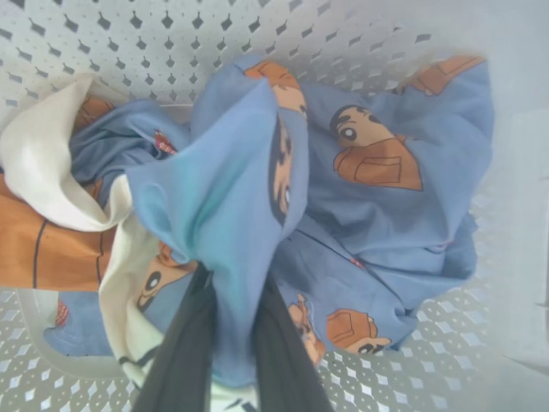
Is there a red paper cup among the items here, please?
No, there isn't one.
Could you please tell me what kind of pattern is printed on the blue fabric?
Cartoon character print
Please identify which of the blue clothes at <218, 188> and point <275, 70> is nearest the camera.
the blue clothes at <218, 188>
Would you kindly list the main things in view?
Printed fabric, white perforated basket, dark gripper fingers
